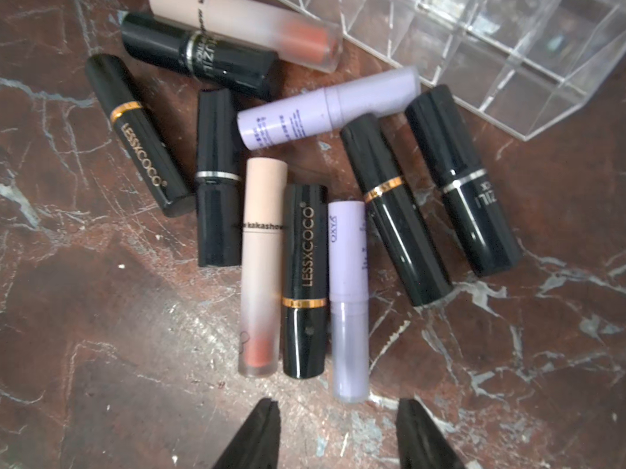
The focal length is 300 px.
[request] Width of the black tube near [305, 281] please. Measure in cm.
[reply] Approximately 2.0cm
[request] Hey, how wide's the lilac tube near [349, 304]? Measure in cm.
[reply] Approximately 1.7cm
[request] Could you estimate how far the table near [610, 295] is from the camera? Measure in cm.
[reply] Approximately 13.0cm
